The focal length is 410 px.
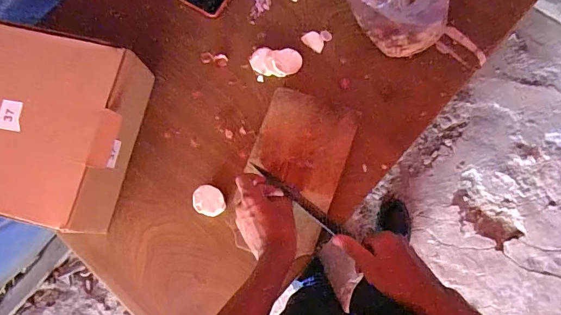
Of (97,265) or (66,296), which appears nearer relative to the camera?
(97,265)

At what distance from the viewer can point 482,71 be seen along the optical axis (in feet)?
4.654

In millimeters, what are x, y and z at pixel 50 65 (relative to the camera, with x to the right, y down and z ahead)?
(-317, -127, 573)

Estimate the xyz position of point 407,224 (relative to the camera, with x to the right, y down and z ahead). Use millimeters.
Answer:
(409, 213, 1330)

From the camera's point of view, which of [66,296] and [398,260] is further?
[66,296]

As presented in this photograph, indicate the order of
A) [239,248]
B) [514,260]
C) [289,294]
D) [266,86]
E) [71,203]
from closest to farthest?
1. [289,294]
2. [71,203]
3. [239,248]
4. [266,86]
5. [514,260]

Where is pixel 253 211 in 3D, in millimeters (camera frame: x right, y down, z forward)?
(-34, 68, 518)

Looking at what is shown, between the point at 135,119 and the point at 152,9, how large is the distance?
0.691 ft

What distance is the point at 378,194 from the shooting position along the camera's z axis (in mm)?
1360

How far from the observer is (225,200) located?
24.45 inches

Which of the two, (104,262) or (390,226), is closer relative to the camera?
(104,262)

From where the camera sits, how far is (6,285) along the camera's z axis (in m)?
1.394

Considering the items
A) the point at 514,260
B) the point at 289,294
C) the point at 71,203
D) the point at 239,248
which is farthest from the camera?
the point at 514,260

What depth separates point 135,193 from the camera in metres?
0.638

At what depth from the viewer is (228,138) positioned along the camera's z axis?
0.648 meters

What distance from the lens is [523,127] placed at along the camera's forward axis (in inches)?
54.57

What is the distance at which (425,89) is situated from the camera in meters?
0.638

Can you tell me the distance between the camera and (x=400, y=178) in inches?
53.53

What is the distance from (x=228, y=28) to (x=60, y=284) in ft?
3.680

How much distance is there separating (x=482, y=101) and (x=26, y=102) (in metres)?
1.330

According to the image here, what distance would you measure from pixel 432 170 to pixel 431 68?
79.1 centimetres

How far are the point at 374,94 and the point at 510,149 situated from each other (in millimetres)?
940

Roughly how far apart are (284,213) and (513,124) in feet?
3.799
